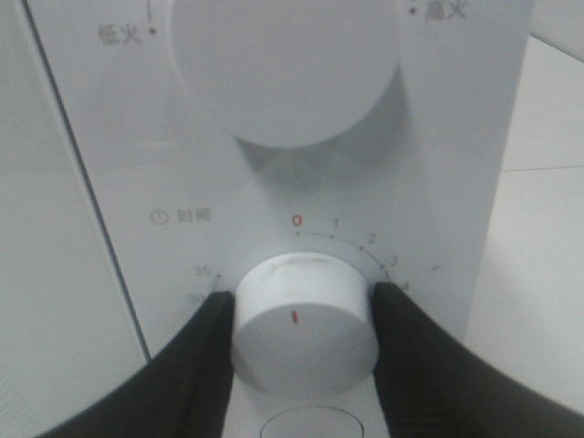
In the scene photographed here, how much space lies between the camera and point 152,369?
0.082 m

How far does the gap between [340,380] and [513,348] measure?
0.169 m

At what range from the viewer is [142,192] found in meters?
0.104

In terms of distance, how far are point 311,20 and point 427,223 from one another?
6.0cm

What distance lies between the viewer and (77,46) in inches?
3.45

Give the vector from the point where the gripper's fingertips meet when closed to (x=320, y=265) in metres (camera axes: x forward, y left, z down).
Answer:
(-0.009, -0.007, -0.016)

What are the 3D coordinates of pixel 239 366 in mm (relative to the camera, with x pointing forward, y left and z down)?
(112, 13, 40)

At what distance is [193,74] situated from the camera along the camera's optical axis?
7.5 cm

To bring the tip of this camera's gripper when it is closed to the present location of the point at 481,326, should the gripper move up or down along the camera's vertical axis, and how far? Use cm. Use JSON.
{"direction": "down", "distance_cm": 3.8}

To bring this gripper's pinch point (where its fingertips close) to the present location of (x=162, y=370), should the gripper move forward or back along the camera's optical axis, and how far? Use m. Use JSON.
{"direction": "back", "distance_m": 0.039}

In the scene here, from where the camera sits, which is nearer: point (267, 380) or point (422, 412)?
point (422, 412)

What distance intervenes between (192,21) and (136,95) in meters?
0.028

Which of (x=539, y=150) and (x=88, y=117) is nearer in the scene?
(x=88, y=117)

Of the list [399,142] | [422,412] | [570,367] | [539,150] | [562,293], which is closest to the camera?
[422,412]

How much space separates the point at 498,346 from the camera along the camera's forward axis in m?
0.245

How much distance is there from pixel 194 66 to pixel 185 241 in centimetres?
5.0

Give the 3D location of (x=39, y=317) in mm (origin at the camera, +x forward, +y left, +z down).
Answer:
(125, 68, 31)

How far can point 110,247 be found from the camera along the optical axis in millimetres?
113

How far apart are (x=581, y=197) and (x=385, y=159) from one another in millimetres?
335

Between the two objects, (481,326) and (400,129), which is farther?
(481,326)

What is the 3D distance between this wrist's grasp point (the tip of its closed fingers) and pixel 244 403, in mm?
45

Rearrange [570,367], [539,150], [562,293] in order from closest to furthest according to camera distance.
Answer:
[570,367] → [562,293] → [539,150]

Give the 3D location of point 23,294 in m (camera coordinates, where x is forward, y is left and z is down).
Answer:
(0.121, 0.070, 0.024)

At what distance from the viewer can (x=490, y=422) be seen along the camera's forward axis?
62 millimetres

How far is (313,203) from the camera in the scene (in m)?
0.107

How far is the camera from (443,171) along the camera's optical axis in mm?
104

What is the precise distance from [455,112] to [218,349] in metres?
0.071
